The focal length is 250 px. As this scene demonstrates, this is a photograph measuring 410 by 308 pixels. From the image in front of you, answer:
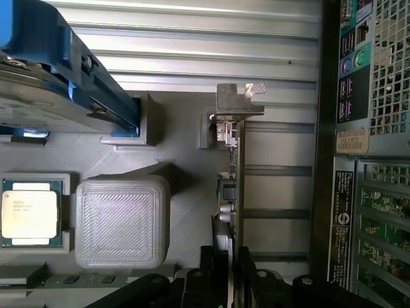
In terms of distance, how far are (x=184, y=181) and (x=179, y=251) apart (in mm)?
61

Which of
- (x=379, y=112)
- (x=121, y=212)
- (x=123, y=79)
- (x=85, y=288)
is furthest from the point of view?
(x=123, y=79)

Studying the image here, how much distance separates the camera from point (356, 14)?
189 millimetres

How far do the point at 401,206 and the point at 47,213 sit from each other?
0.954 feet

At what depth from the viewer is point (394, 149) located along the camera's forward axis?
149 mm

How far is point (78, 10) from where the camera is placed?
21.8cm

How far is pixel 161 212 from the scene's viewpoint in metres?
0.077

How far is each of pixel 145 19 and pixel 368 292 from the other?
11.90 inches

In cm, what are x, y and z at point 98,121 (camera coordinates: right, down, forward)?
(-6.1, -2.1, 14.6)

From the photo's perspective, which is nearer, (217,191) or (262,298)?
(262,298)

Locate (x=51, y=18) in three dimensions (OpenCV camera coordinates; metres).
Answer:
(-0.040, -0.036, 0.065)

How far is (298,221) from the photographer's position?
231 mm

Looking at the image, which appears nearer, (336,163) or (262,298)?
(262,298)

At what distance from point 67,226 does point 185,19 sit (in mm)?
206

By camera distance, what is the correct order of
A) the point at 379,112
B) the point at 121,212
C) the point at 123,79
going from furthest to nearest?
1. the point at 123,79
2. the point at 379,112
3. the point at 121,212

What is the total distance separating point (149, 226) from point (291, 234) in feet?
0.620

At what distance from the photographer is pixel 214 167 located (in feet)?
0.720

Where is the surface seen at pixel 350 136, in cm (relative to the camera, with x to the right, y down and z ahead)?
(11.2, -1.5, 19.2)

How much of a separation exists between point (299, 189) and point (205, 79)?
13.1cm

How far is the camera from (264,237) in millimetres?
230

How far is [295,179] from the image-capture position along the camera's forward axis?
9.08 inches

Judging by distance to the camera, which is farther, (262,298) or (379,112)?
(379,112)

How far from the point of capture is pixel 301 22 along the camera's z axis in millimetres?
229
